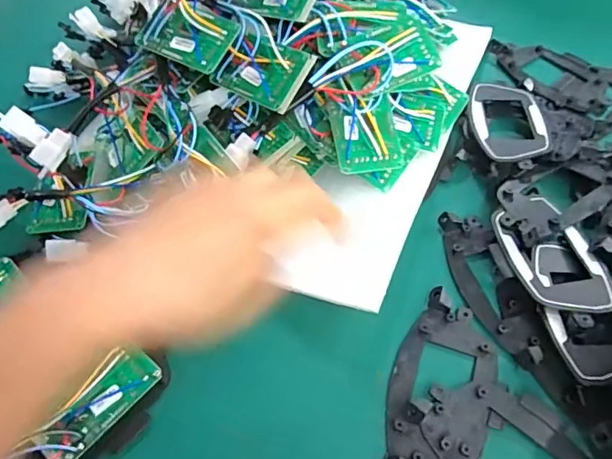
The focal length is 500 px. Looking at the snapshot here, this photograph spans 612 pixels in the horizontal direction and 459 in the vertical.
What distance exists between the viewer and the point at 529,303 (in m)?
0.343

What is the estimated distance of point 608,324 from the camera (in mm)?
330

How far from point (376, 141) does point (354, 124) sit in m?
0.021

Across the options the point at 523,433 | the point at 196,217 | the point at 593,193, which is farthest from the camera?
the point at 593,193

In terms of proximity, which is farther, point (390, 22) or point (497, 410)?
point (390, 22)

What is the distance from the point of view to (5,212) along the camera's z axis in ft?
1.328

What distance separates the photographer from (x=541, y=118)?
0.434 m

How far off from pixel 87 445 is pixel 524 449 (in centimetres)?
26.7

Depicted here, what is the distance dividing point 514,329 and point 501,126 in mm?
194

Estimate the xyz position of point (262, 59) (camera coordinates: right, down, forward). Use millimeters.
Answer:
(-34, -131, 384)

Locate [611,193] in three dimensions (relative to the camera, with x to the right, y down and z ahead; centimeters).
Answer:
(23.2, -2.7, 38.4)

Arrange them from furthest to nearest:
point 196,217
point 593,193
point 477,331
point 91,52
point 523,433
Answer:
point 91,52 → point 593,193 → point 477,331 → point 523,433 → point 196,217

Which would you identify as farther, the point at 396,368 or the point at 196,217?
the point at 396,368

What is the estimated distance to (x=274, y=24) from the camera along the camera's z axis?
15.77 inches

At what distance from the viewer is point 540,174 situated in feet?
1.330

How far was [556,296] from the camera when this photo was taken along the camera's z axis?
33.5cm

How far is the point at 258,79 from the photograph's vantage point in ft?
1.257

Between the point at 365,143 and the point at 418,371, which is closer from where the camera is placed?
the point at 418,371

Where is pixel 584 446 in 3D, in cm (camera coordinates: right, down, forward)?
(16.5, 12.9, 29.7)

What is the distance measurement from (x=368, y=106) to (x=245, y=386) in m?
0.223

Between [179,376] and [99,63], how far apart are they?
348 mm

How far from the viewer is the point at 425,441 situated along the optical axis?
0.302m

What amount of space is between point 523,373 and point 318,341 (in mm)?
135
